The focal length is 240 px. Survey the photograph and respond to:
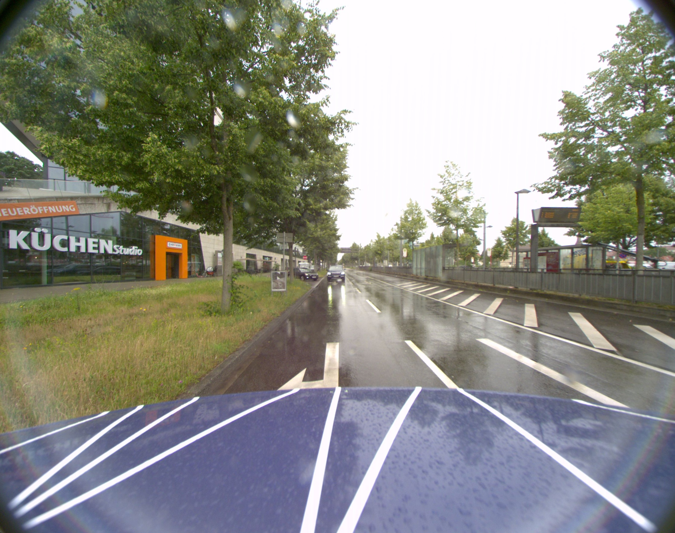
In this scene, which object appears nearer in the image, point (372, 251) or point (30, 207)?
point (30, 207)

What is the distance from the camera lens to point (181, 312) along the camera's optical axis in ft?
22.5

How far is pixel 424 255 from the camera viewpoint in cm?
2162

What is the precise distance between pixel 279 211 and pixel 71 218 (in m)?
15.0

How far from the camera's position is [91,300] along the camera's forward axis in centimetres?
890

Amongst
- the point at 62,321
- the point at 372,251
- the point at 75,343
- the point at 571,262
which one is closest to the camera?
the point at 75,343

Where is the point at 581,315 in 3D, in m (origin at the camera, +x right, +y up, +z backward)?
(7.30, -1.39, -7.14)

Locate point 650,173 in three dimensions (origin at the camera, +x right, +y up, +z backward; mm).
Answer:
(7662, 2344, -5835)

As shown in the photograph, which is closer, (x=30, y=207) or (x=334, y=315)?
(x=334, y=315)

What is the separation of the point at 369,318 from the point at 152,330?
5.50 meters

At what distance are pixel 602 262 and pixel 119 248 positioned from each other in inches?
1436

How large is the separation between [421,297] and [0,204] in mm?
21329

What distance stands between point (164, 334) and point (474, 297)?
39.4ft

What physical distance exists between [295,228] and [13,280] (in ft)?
67.5

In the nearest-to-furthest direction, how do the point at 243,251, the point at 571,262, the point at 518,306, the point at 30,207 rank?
the point at 518,306
the point at 30,207
the point at 571,262
the point at 243,251

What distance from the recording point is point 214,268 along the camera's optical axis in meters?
29.7

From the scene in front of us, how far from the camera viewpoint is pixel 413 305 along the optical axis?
9.88 metres

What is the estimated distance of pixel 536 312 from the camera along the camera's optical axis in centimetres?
793

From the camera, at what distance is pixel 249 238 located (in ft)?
55.8

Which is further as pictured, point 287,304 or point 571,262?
point 571,262

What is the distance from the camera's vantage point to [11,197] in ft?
42.5

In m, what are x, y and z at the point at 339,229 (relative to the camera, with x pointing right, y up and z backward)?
(0.12, 6.01, -36.07)

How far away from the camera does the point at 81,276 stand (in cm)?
2225
